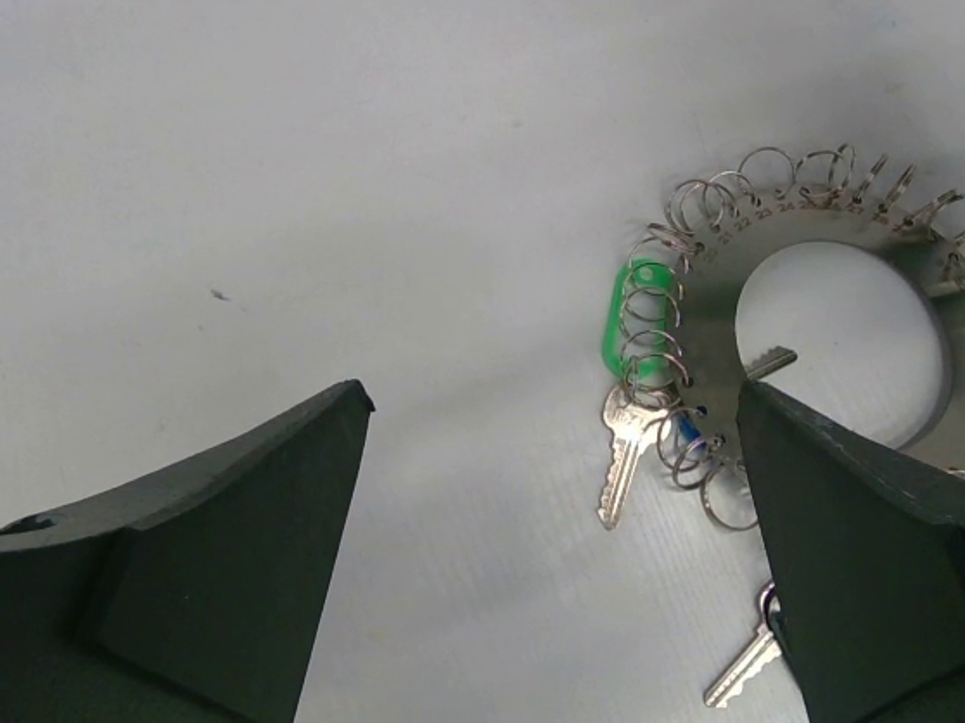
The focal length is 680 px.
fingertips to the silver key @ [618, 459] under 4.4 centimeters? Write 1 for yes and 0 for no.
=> 0
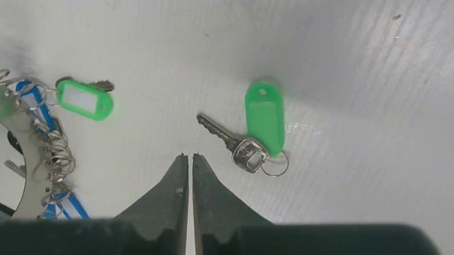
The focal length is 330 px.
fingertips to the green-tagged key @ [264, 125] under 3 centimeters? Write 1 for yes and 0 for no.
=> 0
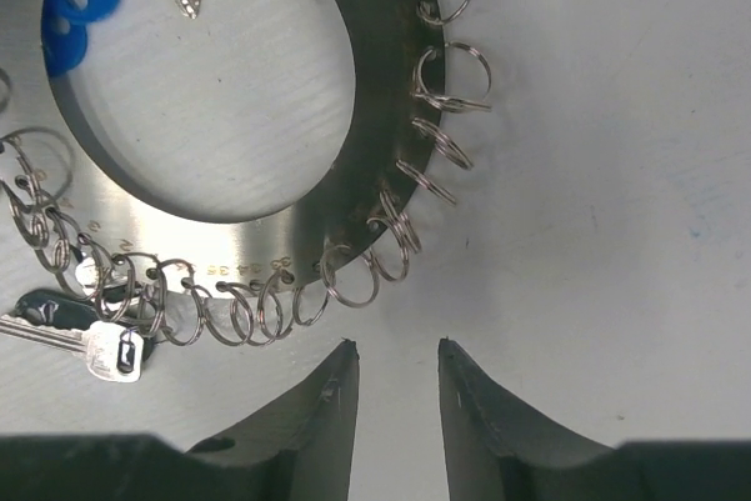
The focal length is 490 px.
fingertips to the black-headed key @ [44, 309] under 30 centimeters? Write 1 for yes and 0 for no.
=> 1
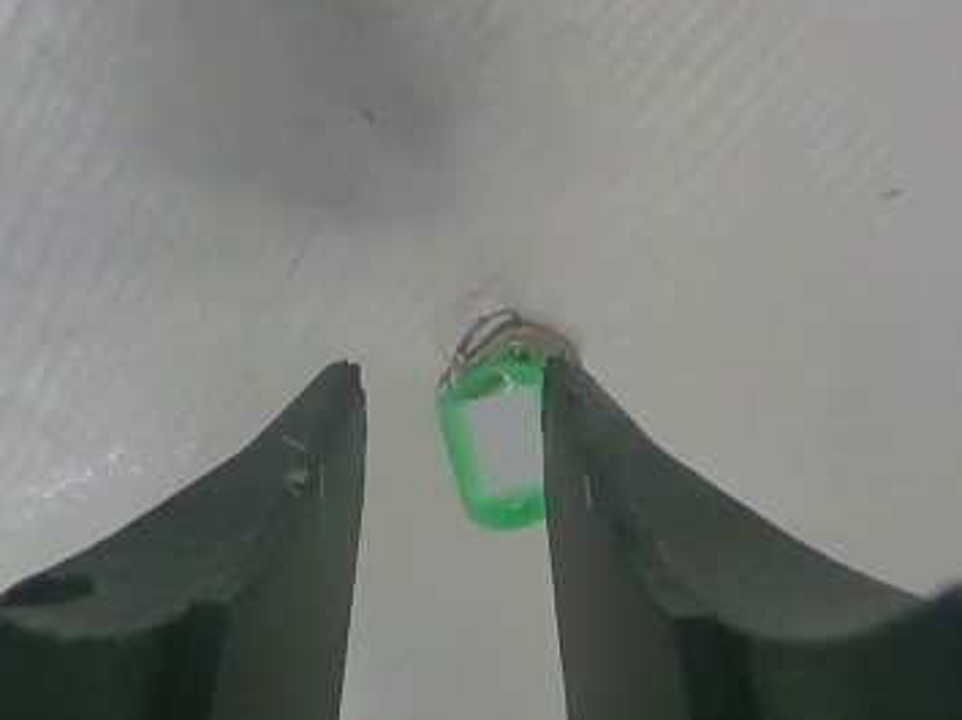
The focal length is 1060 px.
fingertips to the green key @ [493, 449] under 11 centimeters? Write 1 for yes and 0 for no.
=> 1
